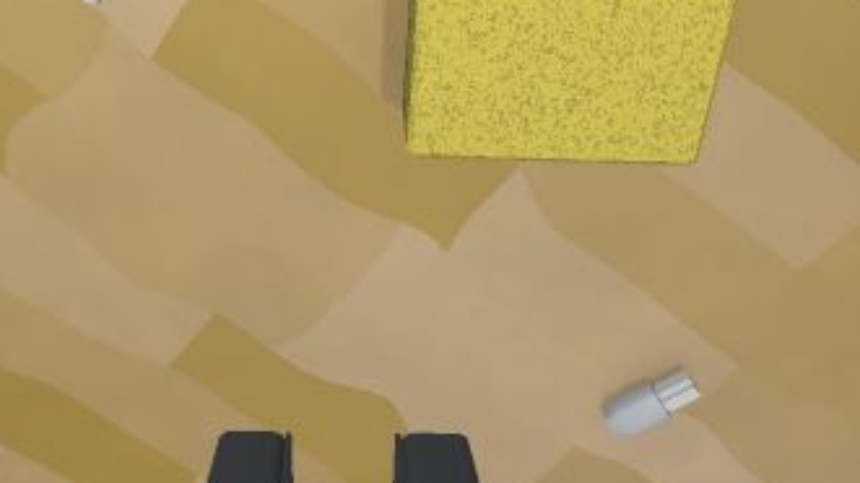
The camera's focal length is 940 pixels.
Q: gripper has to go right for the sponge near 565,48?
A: yes
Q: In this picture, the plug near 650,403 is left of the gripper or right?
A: Right, I think.
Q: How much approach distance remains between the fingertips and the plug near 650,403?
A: About 0.22m along the axis.
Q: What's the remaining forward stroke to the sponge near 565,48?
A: 0.19m in the pointing direction.
